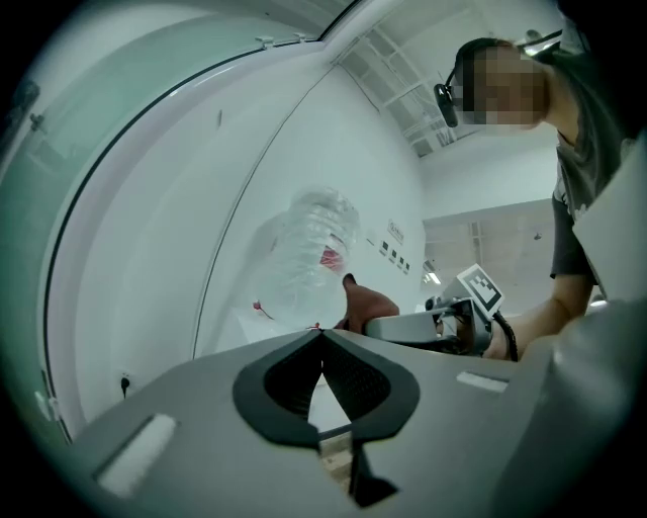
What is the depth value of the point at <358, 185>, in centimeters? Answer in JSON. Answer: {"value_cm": 87.9}
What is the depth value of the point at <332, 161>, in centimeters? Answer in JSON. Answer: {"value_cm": 76.1}
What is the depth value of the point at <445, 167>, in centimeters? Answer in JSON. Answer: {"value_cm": 145.3}
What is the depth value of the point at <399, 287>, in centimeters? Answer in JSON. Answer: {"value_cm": 112.5}
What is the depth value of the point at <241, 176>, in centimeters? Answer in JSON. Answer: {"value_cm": 49.5}
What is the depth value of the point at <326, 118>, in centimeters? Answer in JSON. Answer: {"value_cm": 75.2}
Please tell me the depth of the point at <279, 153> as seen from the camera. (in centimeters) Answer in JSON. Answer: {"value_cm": 58.5}
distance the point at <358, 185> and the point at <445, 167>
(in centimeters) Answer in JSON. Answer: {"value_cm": 159.7}
